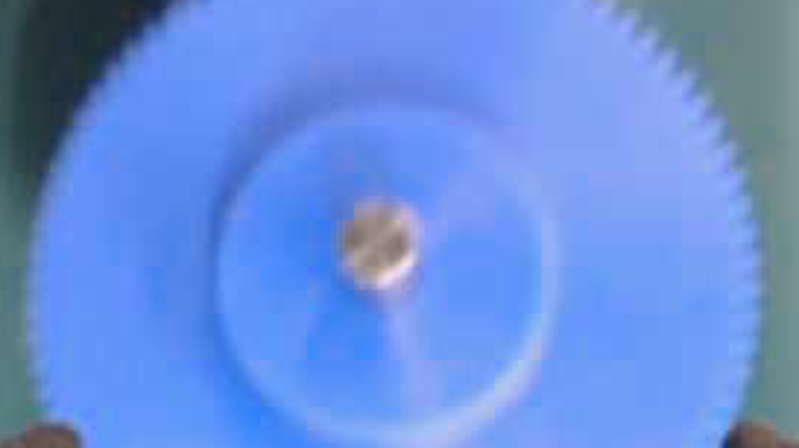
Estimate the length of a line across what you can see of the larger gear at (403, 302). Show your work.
Physical span ≈ 12.2 cm
Opposite edges: (34, 339), (756, 267)
Span in pixels = √((756 − 34)² + (339 − 267)²) = 726 px
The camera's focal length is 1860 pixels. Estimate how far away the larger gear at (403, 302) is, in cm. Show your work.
Depth = focal length × physical span ÷ span in pixels = 1860 × 12.2 ÷ 726 = 31.3 cm
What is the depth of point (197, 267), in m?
0.31
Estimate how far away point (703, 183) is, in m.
0.31
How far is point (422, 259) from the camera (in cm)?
30.3
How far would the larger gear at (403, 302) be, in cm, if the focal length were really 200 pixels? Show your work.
Depth = focal length × physical span ÷ span in pixels = 200 × 12.2 ÷ 726 = 3.4 cm
